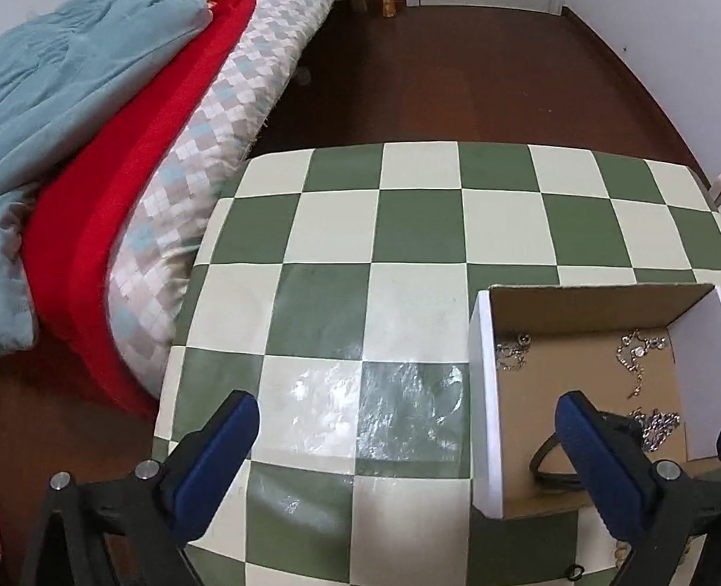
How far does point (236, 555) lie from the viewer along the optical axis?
0.20 meters

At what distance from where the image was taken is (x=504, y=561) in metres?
0.17

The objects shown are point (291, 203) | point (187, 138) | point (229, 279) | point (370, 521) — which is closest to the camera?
point (370, 521)

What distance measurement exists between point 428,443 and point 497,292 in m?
0.11

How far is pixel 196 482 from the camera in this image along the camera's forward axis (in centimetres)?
7.1

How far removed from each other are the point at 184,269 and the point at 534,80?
1.37 m

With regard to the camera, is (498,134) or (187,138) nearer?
(187,138)

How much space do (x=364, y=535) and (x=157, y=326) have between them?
0.26 metres

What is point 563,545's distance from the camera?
16.5cm

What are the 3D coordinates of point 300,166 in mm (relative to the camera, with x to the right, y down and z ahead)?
(-64, -130, 354)

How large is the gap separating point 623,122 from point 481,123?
57.6 centimetres

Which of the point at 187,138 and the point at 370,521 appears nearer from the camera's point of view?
the point at 370,521

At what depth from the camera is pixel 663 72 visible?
2.499 feet

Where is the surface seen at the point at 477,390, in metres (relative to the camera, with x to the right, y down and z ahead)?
(0.066, 0.057, 0.194)

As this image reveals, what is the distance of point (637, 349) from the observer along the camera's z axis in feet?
0.69

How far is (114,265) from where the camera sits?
11.90 inches

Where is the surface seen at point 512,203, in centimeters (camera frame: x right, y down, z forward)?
(13.3, -8.0, 29.1)

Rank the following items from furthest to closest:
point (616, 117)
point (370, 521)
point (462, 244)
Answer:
point (616, 117) → point (462, 244) → point (370, 521)

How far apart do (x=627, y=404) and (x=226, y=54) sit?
0.72 metres

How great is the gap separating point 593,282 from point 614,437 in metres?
0.22

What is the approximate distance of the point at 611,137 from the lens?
90.5 cm

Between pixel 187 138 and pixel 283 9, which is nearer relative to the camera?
pixel 187 138

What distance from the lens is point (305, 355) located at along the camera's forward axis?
0.26 meters
